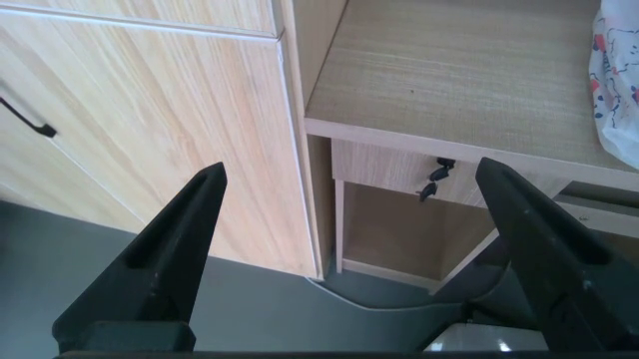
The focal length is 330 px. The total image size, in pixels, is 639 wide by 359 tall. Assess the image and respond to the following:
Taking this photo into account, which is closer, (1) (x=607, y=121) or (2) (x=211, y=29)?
(2) (x=211, y=29)

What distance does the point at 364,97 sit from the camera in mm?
395

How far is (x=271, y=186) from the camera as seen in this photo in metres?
0.518

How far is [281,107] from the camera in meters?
0.357

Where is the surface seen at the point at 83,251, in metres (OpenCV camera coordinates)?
(-0.816, 0.229, 1.135)

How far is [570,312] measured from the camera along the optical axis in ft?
0.263

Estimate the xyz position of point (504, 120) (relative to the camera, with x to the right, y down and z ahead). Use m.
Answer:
(0.213, -0.075, 0.372)

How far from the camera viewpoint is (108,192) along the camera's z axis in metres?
0.743

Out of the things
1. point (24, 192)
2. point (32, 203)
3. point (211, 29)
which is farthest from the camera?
point (32, 203)

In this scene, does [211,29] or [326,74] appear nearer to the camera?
[211,29]

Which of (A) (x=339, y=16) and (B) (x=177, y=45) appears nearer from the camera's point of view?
(B) (x=177, y=45)

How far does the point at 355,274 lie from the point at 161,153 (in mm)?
699

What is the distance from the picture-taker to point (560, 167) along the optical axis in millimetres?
348

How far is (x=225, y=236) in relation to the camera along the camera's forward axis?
80.3 cm

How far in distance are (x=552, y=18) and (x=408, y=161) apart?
308mm

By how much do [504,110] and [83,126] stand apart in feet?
1.892

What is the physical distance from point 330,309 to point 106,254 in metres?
0.792

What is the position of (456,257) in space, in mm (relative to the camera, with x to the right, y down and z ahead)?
(316, 164, 748)

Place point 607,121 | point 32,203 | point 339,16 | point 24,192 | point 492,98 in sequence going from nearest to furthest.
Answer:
point 607,121, point 492,98, point 339,16, point 24,192, point 32,203

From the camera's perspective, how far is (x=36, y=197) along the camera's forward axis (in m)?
1.032

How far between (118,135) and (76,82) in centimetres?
10.1

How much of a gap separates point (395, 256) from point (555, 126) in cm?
60.2

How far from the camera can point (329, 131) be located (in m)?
0.388
